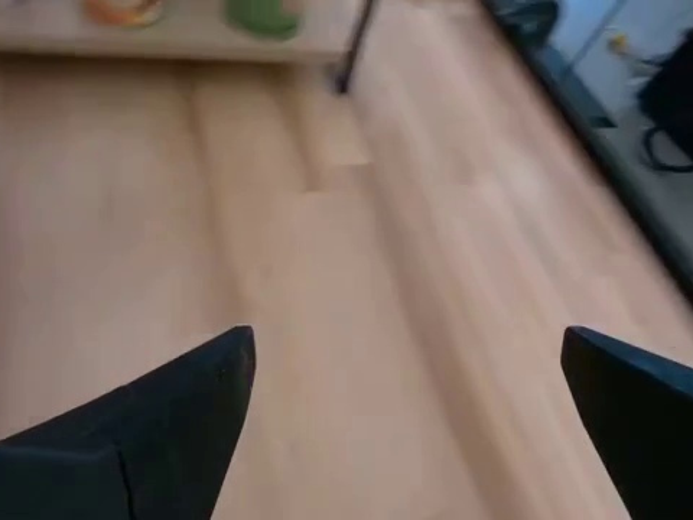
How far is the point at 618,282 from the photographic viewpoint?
1.325 feet

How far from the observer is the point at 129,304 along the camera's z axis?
293mm

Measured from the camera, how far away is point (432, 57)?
0.528 m

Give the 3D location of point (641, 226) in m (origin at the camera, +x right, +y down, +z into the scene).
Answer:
(0.296, -0.034, 0.452)

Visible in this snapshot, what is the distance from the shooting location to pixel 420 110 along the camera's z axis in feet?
1.534

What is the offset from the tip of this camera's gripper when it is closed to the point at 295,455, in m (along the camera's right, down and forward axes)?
(-0.045, 0.092, 0.158)

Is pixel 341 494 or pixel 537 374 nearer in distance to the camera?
pixel 341 494

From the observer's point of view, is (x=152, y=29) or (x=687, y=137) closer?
(x=152, y=29)

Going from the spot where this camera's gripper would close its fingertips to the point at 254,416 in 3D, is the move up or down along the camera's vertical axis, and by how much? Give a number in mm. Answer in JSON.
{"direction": "down", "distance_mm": 71}

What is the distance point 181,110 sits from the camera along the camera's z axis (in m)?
0.390

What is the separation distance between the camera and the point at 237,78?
1.404 ft

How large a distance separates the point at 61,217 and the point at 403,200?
248 millimetres

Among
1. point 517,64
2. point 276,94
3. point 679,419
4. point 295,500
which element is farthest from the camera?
point 517,64

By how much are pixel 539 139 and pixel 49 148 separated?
0.445 metres

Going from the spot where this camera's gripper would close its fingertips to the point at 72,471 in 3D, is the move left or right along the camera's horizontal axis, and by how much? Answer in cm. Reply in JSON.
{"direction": "left", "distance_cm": 4.6}

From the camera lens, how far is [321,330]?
0.313 metres

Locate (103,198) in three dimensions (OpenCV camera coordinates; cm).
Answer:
(-16.6, -4.2, 32.9)

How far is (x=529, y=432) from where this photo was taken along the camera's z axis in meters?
0.308

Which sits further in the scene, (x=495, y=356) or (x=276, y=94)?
(x=276, y=94)

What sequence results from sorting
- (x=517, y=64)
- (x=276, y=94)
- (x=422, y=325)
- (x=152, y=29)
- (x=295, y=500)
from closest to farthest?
(x=295, y=500) → (x=422, y=325) → (x=152, y=29) → (x=276, y=94) → (x=517, y=64)

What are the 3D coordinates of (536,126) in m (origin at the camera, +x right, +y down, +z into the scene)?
(0.209, -0.146, 0.503)

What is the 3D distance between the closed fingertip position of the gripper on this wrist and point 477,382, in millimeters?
233

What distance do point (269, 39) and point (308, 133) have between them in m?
0.083

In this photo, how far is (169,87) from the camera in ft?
1.318

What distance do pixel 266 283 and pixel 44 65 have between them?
10.12 inches

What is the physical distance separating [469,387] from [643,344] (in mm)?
173

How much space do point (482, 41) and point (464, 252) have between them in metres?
0.340
